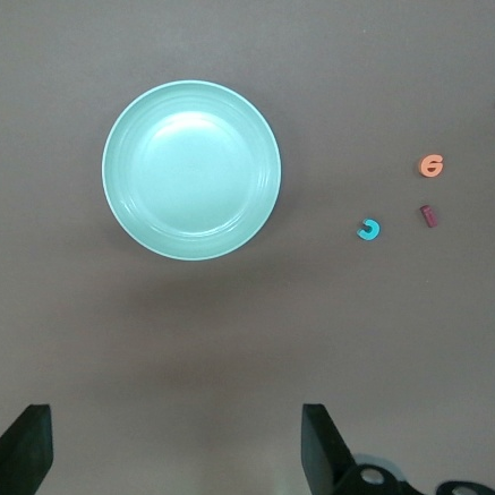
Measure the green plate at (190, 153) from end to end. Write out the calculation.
Actual size ≈ 19.6 cm
Endpoints: (128, 107), (254, 233)
Apparent size = √((254 − 128)² + (233 − 107)²) = 178 px
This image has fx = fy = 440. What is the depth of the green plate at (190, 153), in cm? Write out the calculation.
Depth = focal length × actual size / apparent size = 440 × 19.6 / 178 = 48.4 cm
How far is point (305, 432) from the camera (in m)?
0.152
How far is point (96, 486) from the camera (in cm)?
63.3
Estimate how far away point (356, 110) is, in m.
0.492
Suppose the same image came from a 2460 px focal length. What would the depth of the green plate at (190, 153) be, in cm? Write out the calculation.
Depth = focal length × actual size / apparent size = 2460 × 19.6 / 178 = 270.9 cm
